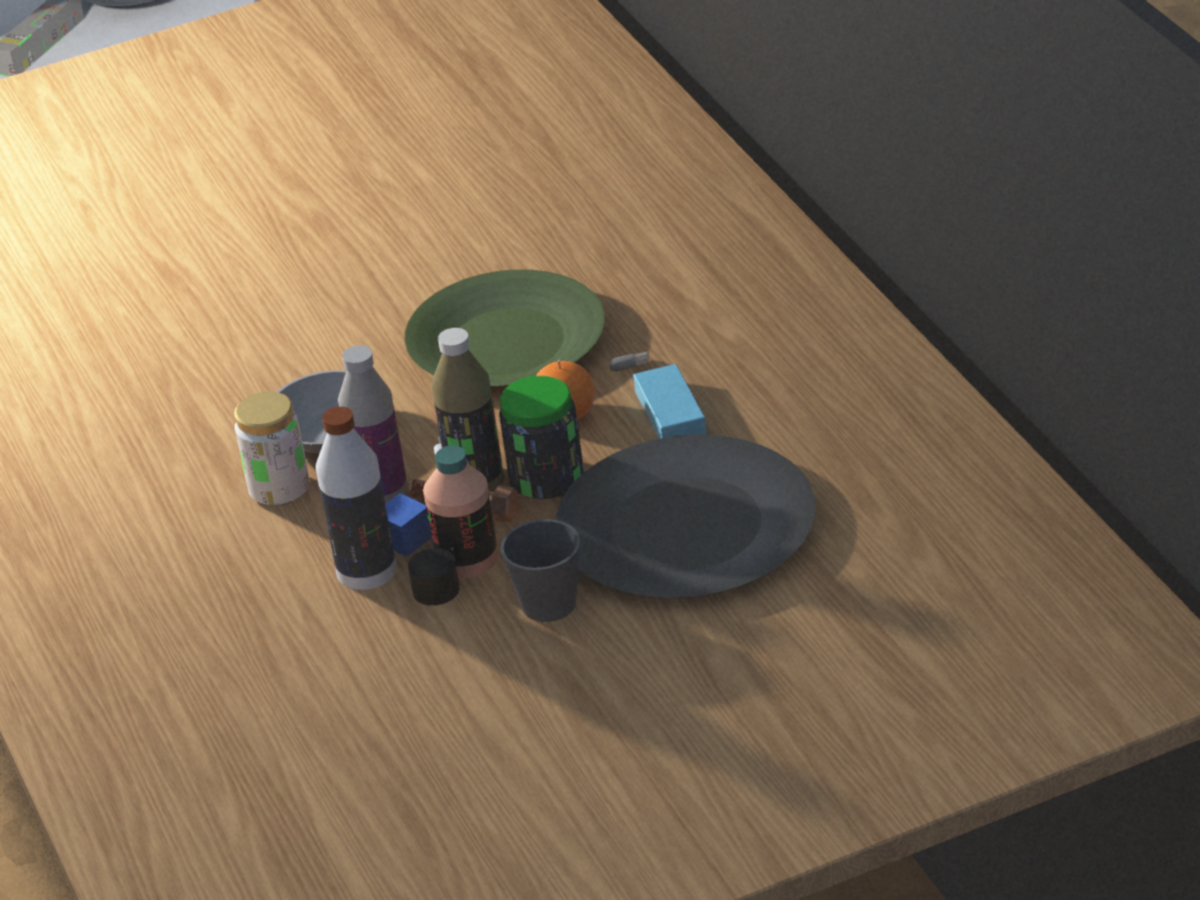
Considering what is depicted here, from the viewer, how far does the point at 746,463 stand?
3414mm

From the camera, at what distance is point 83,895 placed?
3025 millimetres

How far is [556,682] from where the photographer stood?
3191mm

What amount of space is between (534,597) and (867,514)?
356 mm

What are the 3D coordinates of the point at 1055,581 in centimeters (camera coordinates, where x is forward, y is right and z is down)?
(323.3, 44.0, 12.7)

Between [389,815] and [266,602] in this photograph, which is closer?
[389,815]

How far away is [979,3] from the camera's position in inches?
127.88

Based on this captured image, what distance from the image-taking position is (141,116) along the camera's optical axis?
4.121m

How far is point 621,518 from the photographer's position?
3376mm

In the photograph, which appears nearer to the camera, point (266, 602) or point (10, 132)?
point (266, 602)

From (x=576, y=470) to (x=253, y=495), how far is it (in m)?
0.338

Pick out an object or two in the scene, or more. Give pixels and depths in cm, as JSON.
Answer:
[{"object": "plate", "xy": [687, 515], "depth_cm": 336.9}, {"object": "cube", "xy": [407, 524], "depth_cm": 335.2}]

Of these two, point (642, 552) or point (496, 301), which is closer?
point (642, 552)

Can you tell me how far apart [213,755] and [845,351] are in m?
0.848

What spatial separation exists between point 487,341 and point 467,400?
29.7 cm

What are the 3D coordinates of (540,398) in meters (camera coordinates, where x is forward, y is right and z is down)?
(3.378, -0.060, -0.052)

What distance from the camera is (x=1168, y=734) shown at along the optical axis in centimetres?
305.5

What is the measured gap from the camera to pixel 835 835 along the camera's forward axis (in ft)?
9.794
